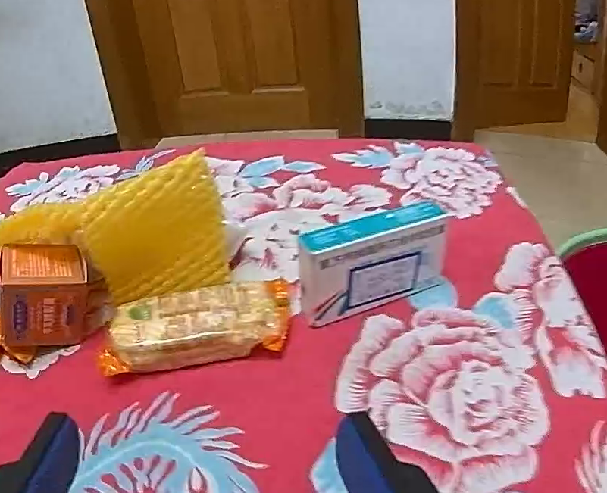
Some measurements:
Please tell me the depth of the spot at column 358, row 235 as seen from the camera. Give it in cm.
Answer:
around 23.6 cm
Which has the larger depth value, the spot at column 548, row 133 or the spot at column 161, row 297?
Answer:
the spot at column 548, row 133
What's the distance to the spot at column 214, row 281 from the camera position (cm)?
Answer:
around 27.1 cm
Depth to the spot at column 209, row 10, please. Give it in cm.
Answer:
around 166.6 cm
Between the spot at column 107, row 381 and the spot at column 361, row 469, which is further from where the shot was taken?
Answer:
the spot at column 107, row 381
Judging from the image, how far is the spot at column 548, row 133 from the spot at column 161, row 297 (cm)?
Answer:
around 224.6 cm
